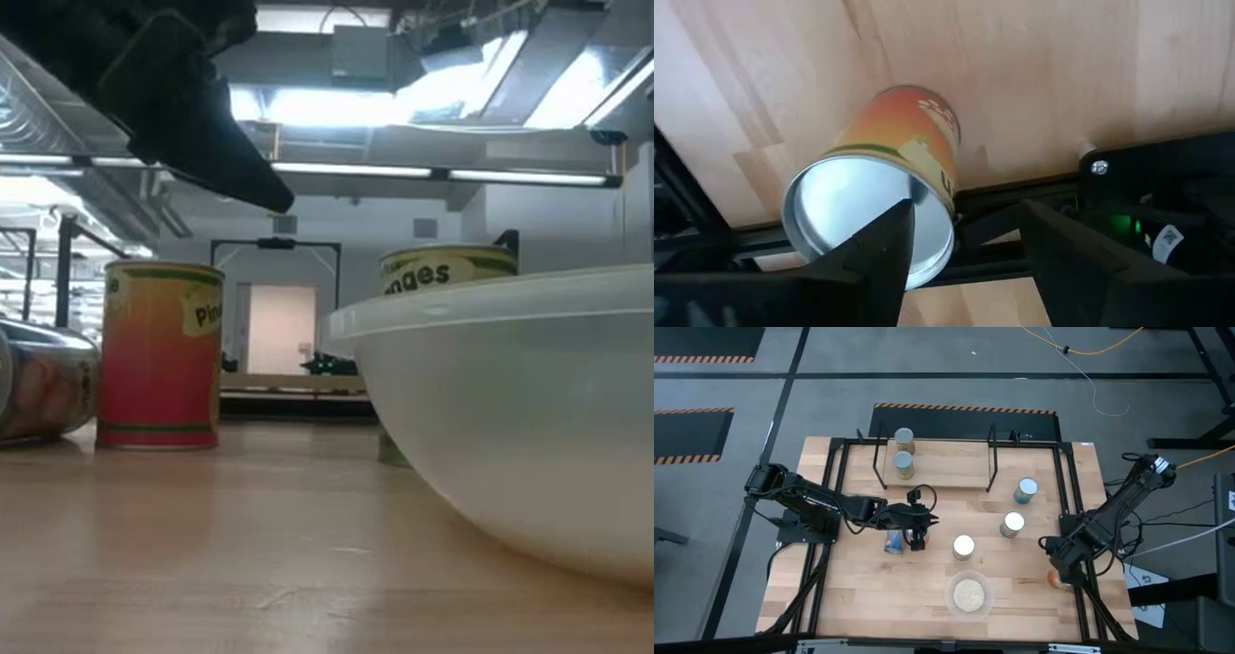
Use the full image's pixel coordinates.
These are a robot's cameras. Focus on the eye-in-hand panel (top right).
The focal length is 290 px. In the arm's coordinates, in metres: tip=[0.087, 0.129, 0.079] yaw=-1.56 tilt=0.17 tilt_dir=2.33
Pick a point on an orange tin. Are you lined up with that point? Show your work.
Orange tin: pixel (885, 194)
Spot straight below the gripper: (979, 129)
Offset right in the picture ≈ -0.035 m
Offset up in the picture ≈ 0.001 m
Picture right, in the arm's axes = (cos(yaw), sin(yaw)) = (cos(-1.56), sin(-1.56)) = (0.011, -1.000)
Picture up, in the arm's axes = (-sin(yaw), cos(yaw)) = (1.000, 0.011)
Move = offset right × picture right + offset up × picture up = -0.035 × (0.011, -1.000) + 0.001 × (1.000, 0.011) = (0.001, 0.035) m
Goal = tip + move = (0.087, 0.129) + (0.001, 0.035) = (0.088, 0.164) m
Length of the move = √(0.001² + 0.035²) = 0.035 m
Lined up (within 0.02 m)? 0.035 ≥ 0.02, so no
